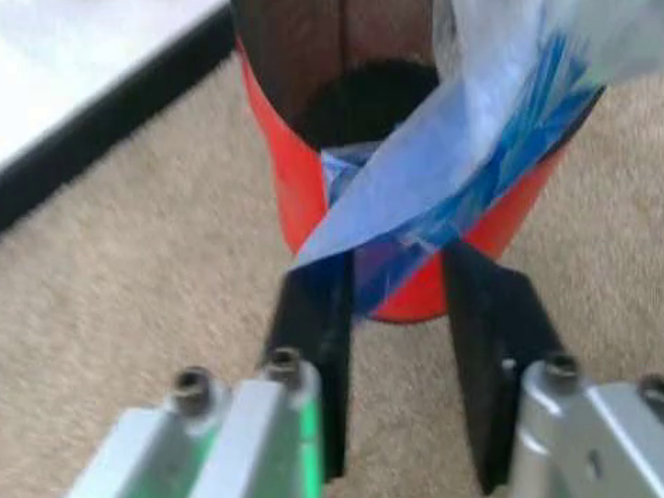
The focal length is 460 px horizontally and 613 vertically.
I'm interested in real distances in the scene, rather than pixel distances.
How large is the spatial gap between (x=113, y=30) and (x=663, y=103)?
1.874ft

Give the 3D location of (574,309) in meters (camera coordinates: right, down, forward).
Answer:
(0.210, 0.039, 0.381)

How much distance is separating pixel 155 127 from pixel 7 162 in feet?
0.471

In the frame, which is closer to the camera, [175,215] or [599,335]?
[599,335]

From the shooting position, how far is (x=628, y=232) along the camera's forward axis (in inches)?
16.01

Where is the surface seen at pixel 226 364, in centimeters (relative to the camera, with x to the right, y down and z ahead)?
(-9.2, 7.7, 41.0)

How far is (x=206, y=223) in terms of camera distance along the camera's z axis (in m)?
0.479

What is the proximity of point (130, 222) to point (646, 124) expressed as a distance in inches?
21.38

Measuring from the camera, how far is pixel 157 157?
1.725 ft

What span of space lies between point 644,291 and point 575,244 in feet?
0.209

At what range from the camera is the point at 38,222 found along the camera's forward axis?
50.9cm

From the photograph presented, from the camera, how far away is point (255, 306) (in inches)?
16.88

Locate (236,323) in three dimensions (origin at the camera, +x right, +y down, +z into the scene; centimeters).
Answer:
(-8.7, 5.2, 42.6)

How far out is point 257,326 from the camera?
0.420m

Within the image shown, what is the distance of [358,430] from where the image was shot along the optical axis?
0.359 m

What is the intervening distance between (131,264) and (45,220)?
11.6cm

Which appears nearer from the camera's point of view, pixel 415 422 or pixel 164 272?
pixel 415 422

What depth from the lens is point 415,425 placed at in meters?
0.352

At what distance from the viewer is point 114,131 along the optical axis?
0.535 meters

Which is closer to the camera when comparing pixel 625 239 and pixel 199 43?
pixel 625 239

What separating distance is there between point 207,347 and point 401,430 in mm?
183
